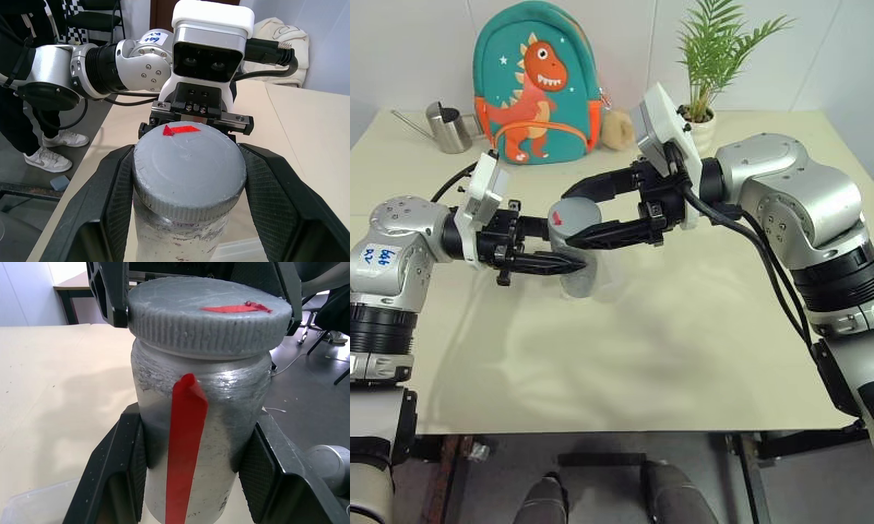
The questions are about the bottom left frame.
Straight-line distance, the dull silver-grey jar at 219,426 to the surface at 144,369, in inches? approximately 1.1in
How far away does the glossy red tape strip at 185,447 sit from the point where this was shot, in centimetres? approximately 6.5cm
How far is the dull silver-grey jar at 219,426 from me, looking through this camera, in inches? approximately 2.4in
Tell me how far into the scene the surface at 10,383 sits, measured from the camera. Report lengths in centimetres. approximately 41.9cm
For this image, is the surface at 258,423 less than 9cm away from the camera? yes
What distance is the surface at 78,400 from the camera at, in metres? approximately 0.373m
